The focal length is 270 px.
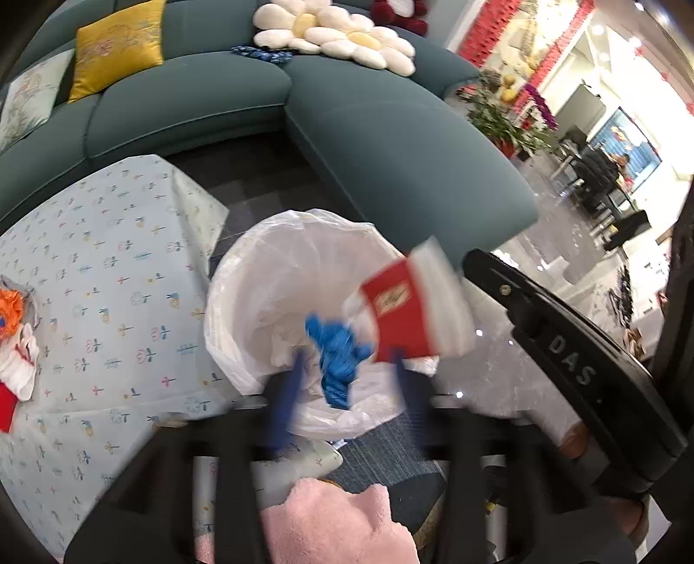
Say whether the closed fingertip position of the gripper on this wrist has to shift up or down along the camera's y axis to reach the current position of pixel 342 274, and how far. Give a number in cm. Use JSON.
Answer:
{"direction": "up", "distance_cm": 4.6}

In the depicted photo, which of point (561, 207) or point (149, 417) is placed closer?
point (149, 417)

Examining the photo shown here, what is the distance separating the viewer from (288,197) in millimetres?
951

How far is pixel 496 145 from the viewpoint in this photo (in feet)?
4.478

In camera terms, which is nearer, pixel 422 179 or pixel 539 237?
pixel 422 179

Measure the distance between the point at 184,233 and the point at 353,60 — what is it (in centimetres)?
107.6

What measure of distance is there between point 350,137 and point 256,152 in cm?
62.2

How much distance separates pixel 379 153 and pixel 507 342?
91.9 centimetres

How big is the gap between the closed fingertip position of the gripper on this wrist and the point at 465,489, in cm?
9.1

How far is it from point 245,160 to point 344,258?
34.14 inches

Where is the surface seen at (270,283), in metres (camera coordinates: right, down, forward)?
(-0.113, 0.003, 0.382)

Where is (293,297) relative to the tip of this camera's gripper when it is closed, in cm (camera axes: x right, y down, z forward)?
(-9.1, -0.9, 31.3)

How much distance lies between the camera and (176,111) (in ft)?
1.777

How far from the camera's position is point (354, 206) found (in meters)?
0.604

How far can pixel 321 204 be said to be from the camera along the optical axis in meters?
0.974

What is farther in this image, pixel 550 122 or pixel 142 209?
pixel 550 122

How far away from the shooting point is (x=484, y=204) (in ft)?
1.963

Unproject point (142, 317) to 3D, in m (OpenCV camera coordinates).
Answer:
(-0.225, 0.039, 0.228)

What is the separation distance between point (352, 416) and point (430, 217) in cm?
42.8

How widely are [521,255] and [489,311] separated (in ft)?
3.086

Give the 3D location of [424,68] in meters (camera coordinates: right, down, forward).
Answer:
(0.382, -1.066, 0.976)

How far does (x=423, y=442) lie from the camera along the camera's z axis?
70mm

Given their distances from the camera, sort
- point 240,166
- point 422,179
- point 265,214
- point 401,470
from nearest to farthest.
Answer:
1. point 422,179
2. point 401,470
3. point 265,214
4. point 240,166

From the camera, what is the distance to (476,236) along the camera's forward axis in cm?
56.5

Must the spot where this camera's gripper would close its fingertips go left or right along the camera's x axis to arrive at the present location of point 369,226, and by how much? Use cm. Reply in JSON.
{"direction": "right", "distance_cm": 2.9}

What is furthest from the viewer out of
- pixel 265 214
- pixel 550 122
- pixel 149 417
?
pixel 550 122

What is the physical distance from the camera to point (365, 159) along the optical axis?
22.43 inches
